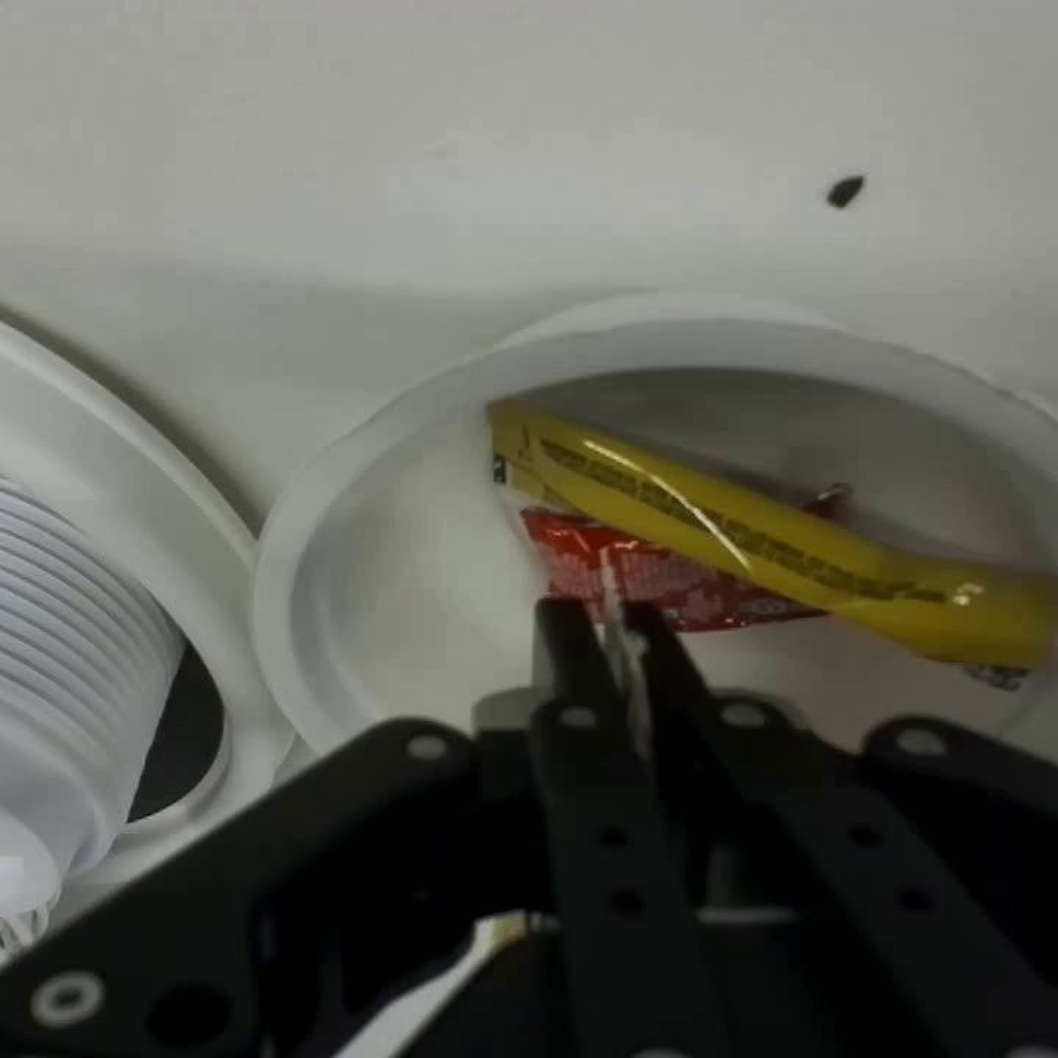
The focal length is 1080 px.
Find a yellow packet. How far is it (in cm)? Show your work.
Position in the image: (970, 612)
Edge pixels: (493, 453), (1052, 637)
Size in pixels = √((1052 − 493)² + (637 − 453)²) = 589 px
Real size ≈ 10.8 cm
Depth = focal length × real size ÷ size in pixels = 1080 × 10.8 ÷ 589 = 19.8 cm
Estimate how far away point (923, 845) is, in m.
0.096
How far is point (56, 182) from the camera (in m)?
0.204
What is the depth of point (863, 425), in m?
0.209
